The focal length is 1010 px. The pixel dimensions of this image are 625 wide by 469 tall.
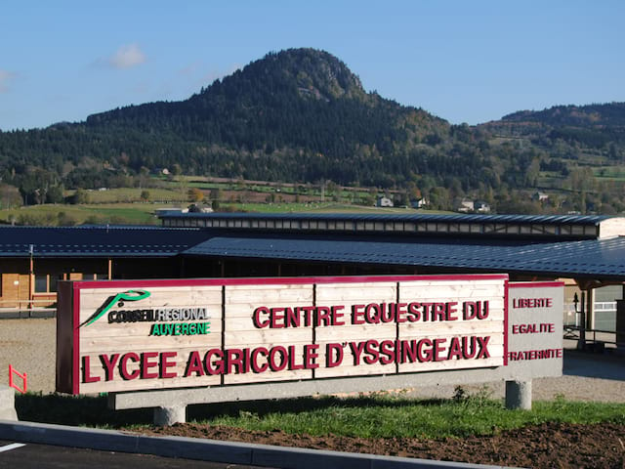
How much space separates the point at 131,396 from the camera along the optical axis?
1541 cm

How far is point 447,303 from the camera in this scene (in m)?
18.1

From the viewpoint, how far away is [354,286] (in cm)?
1720

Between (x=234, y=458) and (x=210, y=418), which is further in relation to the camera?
(x=210, y=418)

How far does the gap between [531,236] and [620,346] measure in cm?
1120

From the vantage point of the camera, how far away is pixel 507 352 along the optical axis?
61.8 ft

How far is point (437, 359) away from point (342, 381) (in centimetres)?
193

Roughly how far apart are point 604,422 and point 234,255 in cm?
3400

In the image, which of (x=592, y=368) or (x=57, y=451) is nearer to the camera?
(x=57, y=451)

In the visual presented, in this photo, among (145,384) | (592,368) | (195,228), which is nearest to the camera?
(145,384)

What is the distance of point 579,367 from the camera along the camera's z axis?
98.5ft

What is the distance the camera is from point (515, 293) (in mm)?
19094

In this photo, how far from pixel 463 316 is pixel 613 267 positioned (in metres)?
16.2

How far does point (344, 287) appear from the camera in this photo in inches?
675

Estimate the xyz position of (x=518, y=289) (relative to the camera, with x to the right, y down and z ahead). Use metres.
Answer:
(3.89, 1.04, 19.14)

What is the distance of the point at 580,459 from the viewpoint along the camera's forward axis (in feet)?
43.1

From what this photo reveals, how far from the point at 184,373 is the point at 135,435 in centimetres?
237

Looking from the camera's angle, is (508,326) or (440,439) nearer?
(440,439)

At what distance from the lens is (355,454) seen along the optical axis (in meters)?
12.6

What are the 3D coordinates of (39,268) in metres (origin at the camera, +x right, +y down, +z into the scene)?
(-13.47, 1.66, 49.88)

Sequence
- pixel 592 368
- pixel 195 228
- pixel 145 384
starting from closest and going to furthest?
pixel 145 384, pixel 592 368, pixel 195 228

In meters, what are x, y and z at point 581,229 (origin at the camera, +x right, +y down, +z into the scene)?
(11.14, -0.22, 41.84)

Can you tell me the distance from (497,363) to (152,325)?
6.74m
